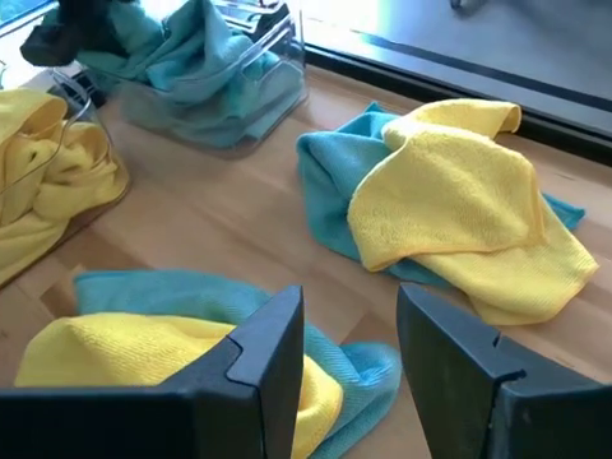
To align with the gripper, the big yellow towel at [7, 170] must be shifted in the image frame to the right.
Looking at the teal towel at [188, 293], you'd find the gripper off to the right in this shot.
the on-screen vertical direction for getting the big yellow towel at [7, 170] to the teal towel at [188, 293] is down
